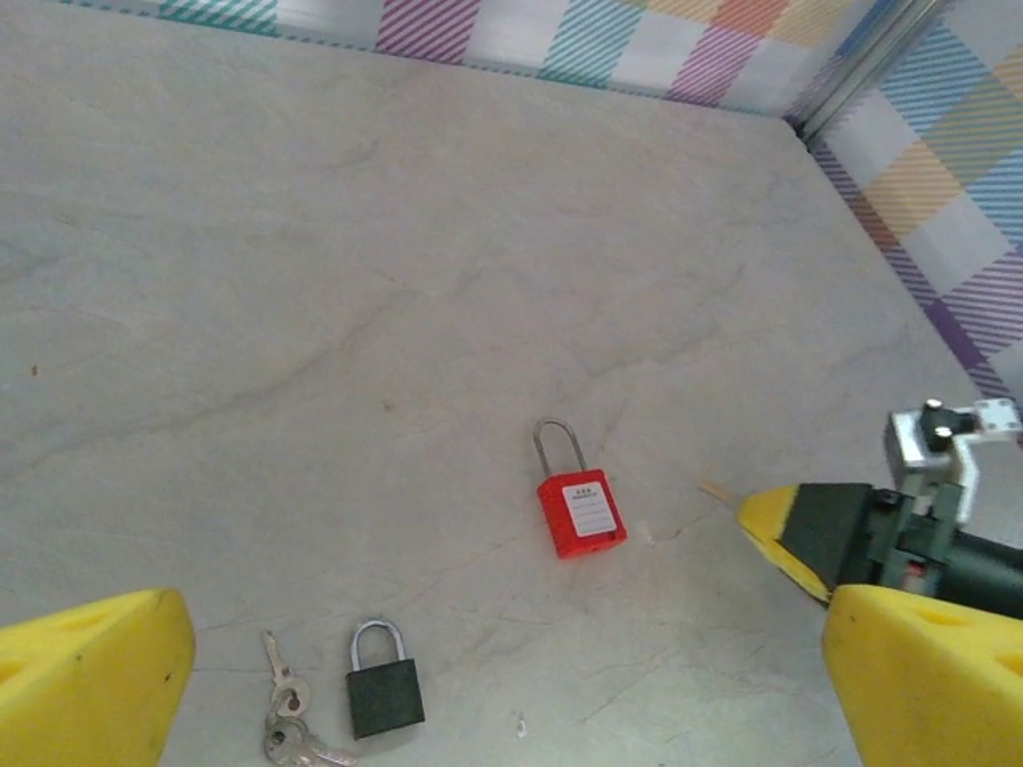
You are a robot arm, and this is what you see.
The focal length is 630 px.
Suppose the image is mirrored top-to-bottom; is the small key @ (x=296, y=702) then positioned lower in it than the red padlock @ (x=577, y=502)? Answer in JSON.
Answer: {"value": "no"}
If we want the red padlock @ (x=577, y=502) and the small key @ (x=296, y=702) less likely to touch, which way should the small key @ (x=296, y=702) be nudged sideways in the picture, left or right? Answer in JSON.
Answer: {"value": "left"}
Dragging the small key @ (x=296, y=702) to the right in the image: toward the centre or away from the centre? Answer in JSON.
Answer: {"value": "toward the centre"}
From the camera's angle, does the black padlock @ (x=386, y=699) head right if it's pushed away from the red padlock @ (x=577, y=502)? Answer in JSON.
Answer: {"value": "no"}
